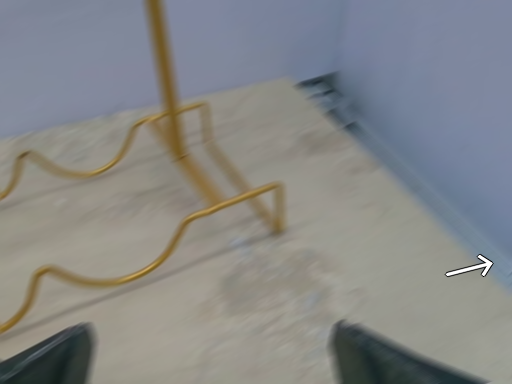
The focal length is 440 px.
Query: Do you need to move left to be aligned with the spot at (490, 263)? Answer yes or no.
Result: No.
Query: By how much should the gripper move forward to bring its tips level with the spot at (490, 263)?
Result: About 13.6cm, forward only.
